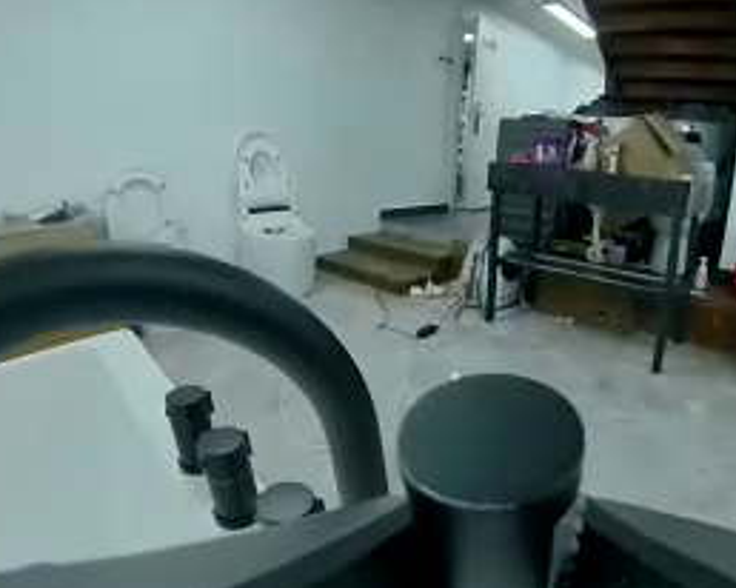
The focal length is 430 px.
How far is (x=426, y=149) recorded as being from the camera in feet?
13.369

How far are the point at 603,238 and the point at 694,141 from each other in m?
1.322

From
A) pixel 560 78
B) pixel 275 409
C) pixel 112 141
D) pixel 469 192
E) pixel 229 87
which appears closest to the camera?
pixel 275 409

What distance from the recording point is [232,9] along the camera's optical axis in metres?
2.641

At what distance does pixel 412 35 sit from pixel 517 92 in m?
1.671

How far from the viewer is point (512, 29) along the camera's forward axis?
4355mm

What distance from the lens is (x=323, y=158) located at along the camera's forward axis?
3399 mm

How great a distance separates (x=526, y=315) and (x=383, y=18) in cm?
278.5

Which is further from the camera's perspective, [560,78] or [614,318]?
[560,78]

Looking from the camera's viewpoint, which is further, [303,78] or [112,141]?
[303,78]

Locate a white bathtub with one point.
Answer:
[24,452]

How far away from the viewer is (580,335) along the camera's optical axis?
6.777 feet

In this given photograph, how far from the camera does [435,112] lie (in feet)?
13.181

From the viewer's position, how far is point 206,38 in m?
2.609

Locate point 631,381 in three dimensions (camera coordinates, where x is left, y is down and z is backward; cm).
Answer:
(-110.8, 38.6, -158.9)

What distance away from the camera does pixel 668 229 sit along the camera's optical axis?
2000 millimetres

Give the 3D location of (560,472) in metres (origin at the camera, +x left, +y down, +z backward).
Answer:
(-0.029, 0.029, -0.060)

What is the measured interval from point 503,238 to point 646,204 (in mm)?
1093
